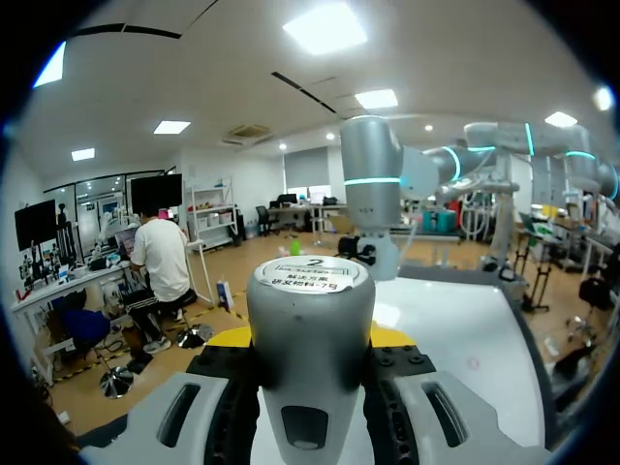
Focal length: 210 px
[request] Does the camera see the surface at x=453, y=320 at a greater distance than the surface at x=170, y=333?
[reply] no
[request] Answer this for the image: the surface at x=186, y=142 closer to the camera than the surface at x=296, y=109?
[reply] no
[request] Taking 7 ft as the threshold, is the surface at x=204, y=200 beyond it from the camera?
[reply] yes
